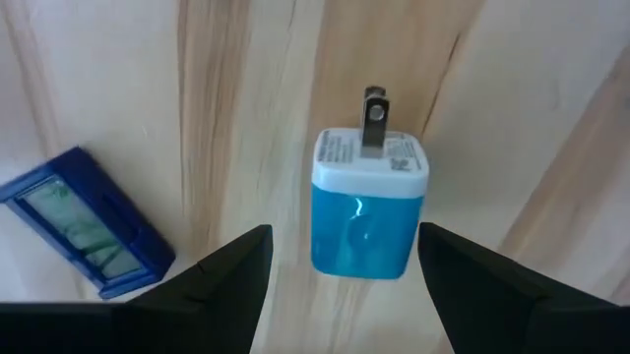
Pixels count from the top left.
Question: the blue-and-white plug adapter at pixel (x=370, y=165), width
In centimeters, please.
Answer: about 3.0 cm

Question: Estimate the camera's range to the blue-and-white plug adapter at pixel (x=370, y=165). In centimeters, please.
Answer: about 8.6 cm

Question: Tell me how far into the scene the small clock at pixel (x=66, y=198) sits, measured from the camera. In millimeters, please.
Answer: about 119 mm

